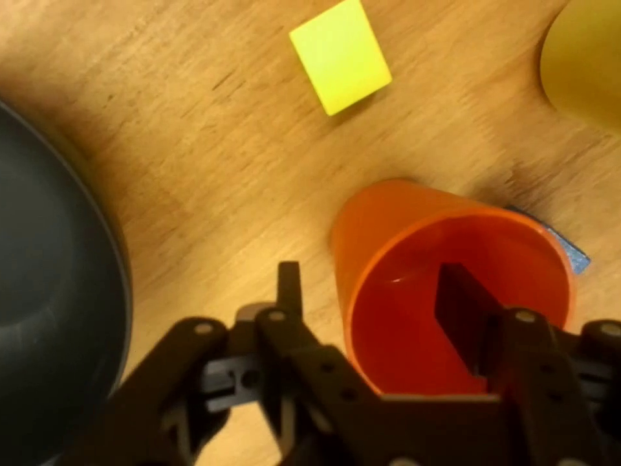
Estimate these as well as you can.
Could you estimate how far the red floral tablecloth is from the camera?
not in view

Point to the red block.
red block not found

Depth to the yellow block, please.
0.178 meters

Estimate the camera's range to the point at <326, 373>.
0.095 meters

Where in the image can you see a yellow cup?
<610, 72>

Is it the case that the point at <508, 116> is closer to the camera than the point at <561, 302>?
no

